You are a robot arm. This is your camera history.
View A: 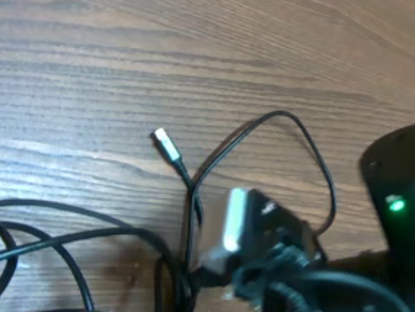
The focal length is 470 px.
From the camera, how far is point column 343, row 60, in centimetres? Point column 343, row 60 sits 56 cm from the camera.
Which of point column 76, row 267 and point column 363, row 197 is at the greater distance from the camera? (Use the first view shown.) Of point column 76, row 267 and point column 363, row 197, the more remote from the camera is point column 363, row 197.
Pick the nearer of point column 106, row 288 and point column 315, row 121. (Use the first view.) Between point column 315, row 121 and point column 106, row 288, the nearer to the camera turns out to be point column 106, row 288.
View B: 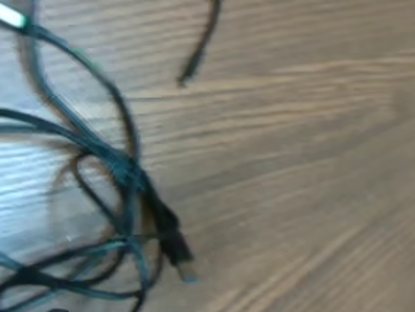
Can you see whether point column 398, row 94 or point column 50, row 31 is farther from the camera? Of point column 398, row 94 and point column 50, row 31, the one farther from the camera is point column 398, row 94.
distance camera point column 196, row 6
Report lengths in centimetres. As far as I can tell, point column 196, row 6 is 39 cm from the camera.
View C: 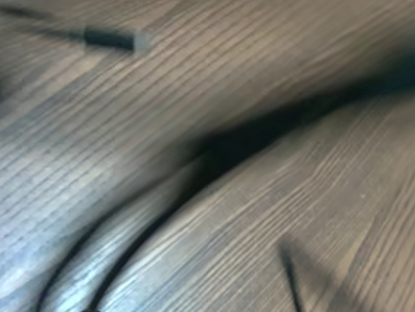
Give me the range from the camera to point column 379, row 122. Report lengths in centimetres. In this image, the depth of point column 379, row 122 is roughly 49 cm.
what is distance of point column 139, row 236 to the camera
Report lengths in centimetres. The camera is separated from point column 139, row 236 by 37 cm.
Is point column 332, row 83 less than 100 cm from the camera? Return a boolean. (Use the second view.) true
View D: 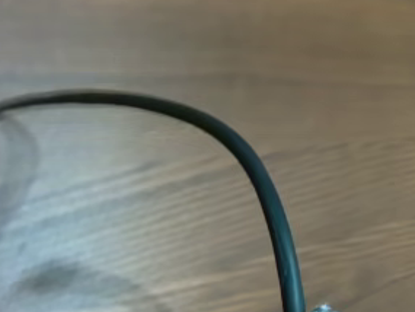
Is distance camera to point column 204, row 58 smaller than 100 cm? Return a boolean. true
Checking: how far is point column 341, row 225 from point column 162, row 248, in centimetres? Measured in 3D, the distance from point column 341, row 225 to point column 162, row 248 is 23 cm.
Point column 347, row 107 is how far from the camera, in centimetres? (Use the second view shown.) The camera's distance to point column 347, row 107 comes out to 47 cm.
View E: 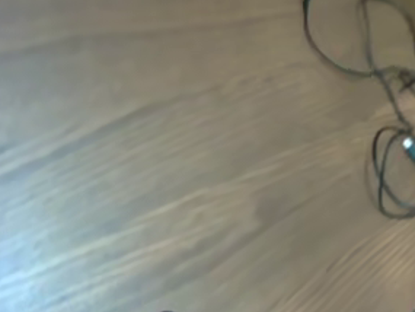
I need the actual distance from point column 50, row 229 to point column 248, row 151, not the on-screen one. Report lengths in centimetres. The real-world distance between point column 50, row 229 and point column 248, row 151 is approximately 26 cm.
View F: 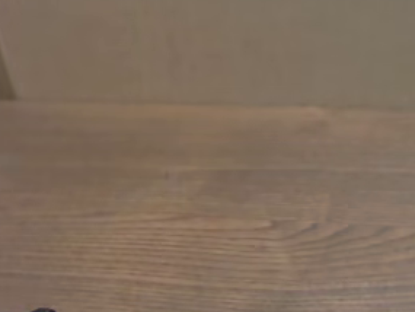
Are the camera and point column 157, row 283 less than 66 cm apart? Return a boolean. true
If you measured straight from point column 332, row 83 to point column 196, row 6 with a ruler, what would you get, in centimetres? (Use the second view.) Taking depth into account, point column 332, row 83 and point column 196, row 6 are 15 cm apart.
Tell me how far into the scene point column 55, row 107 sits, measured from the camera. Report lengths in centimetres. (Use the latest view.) Looking through the camera, point column 55, row 107 is about 71 cm away.
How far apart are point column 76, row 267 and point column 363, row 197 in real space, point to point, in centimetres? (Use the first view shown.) The distance of point column 76, row 267 from point column 363, row 197 is about 33 cm.
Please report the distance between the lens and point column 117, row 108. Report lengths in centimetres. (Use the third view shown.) The depth of point column 117, row 108 is 41 cm.
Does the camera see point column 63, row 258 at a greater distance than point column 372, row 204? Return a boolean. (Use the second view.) false
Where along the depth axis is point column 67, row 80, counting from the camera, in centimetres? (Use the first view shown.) Point column 67, row 80 lies at roughly 38 cm from the camera.
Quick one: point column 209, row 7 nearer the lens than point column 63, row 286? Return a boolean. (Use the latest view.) false
